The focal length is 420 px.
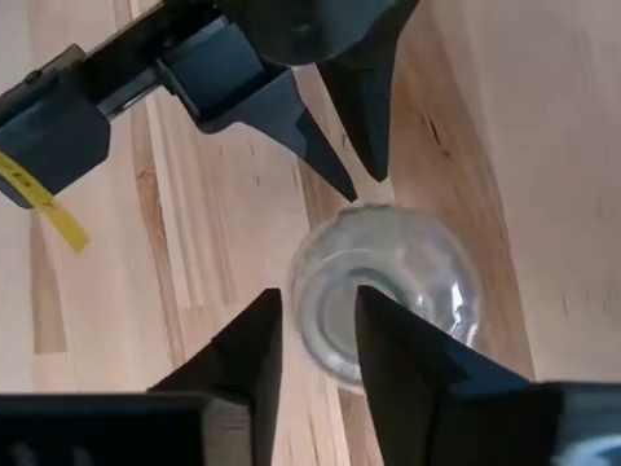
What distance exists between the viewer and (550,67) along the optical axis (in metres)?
0.18

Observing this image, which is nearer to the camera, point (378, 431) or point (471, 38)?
point (378, 431)

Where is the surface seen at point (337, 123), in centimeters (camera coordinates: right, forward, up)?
(1.3, 20.9, 5.4)

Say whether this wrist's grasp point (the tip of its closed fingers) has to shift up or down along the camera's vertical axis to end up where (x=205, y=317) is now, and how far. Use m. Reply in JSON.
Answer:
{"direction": "down", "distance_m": 0.029}

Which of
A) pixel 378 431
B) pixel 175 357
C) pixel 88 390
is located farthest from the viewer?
pixel 88 390

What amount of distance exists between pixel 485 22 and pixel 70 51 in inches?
6.57

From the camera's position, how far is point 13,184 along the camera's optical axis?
0.10 meters

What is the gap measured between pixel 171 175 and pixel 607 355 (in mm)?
225

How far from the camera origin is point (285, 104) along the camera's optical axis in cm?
12.4

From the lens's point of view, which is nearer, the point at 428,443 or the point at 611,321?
the point at 428,443

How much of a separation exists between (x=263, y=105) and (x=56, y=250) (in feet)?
0.73

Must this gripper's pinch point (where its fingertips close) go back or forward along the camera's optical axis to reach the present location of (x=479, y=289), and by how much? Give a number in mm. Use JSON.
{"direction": "forward", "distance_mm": 80}

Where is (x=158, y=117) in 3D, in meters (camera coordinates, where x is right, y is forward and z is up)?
(-0.090, 0.241, 0.068)

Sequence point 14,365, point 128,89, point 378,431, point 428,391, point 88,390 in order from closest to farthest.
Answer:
point 428,391 → point 378,431 → point 128,89 → point 88,390 → point 14,365

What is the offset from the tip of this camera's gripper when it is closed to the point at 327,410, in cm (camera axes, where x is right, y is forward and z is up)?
(0.6, 10.3, -7.1)

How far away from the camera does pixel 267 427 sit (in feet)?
0.25

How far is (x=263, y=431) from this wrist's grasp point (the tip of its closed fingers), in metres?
0.04

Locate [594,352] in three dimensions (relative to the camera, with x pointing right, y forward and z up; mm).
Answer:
(114, 178, -49)

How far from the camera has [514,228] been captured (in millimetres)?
186

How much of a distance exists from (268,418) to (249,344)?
15mm

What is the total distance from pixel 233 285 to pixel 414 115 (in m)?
0.13

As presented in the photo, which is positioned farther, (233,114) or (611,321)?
(611,321)

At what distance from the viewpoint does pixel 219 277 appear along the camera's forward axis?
23.0 cm

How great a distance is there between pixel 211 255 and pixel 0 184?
0.14 metres

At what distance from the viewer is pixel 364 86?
0.14 metres

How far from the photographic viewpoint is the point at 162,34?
0.11 meters

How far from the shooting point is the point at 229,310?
0.23 meters
